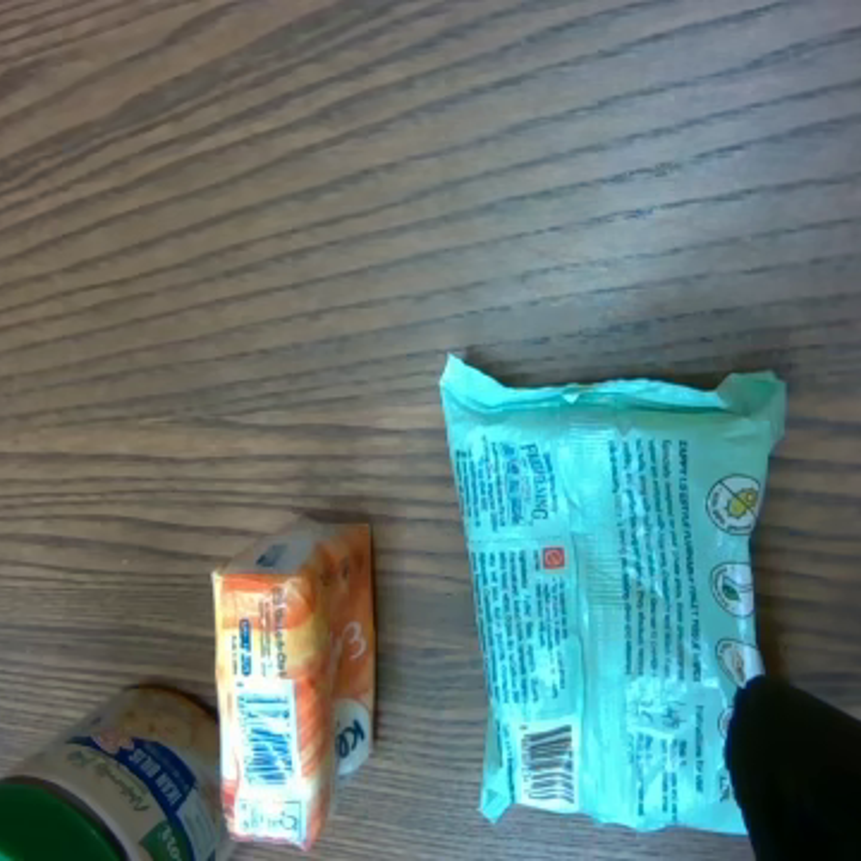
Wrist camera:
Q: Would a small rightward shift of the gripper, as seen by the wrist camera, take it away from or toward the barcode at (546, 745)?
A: toward
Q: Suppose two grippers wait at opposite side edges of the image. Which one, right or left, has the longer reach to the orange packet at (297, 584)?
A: right
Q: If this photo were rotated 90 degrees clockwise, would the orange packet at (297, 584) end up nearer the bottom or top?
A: top
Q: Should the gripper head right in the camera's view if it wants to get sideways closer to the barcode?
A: yes
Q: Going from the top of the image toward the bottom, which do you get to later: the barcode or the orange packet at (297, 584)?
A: the barcode
